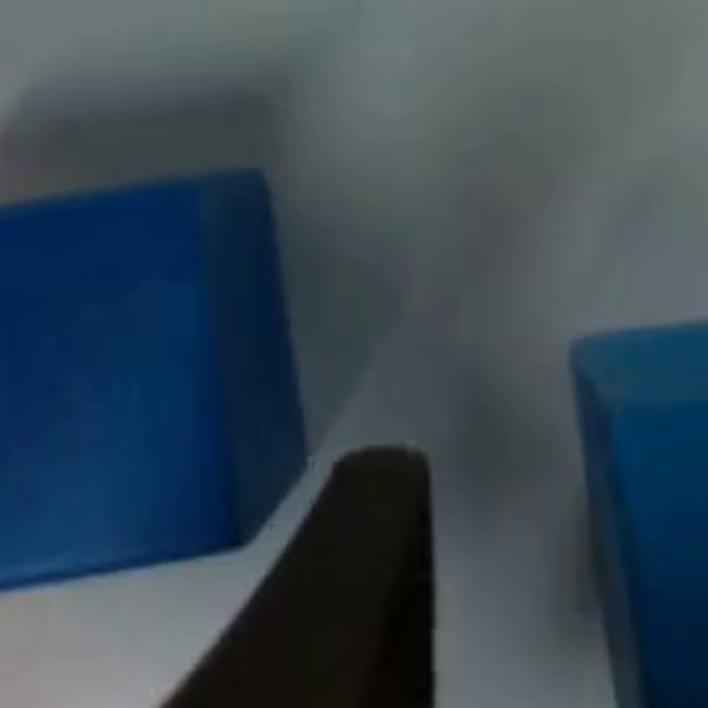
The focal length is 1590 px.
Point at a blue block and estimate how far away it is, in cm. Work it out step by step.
Location: (66, 373)
Endpoints: (35, 205), (91, 573)
Size in pixels = sqrt((91 - 35)^2 + (573 - 205)^2) = 372 px
True size: about 2.7 cm
Depth = focal length * true size / size in pixels = 1590 * 2.7 / 372 = 11.5 cm
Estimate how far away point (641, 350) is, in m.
0.129
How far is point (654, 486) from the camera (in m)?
0.098
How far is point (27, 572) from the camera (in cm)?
11.7
